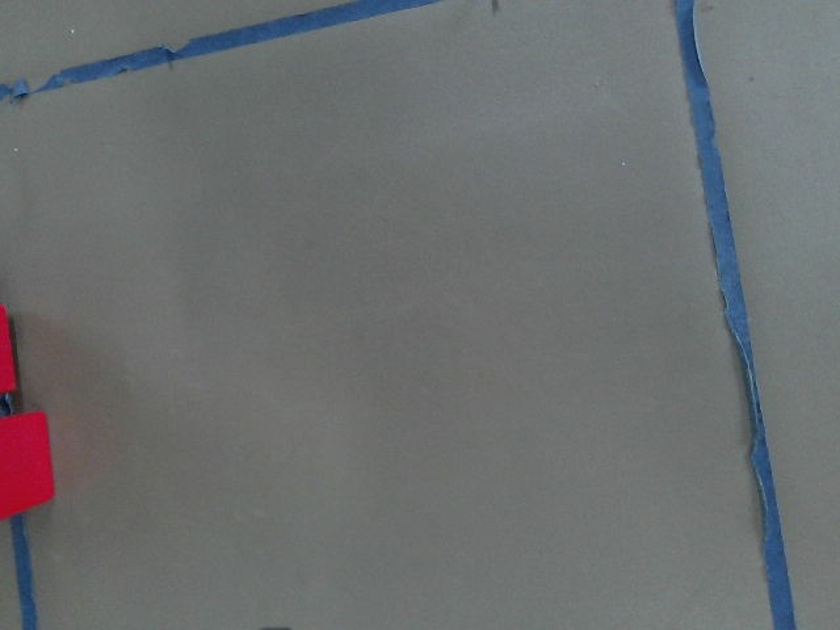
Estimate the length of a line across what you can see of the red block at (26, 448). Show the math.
Physical span ≈ 5.1 cm
Edges: (26, 414), (26, 509)
Apparent span = 509 - 414 = 95 px
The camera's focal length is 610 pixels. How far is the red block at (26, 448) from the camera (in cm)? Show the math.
Depth = focal length * physical span / apparent span = 610 * 5.1 / 95 = 32.7 cm
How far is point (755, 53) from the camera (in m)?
0.296
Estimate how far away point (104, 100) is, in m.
0.343
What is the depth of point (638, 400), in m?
0.300
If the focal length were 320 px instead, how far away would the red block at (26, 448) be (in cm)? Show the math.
Depth = focal length * physical span / apparent span = 320 * 5.1 / 95 = 17.2 cm
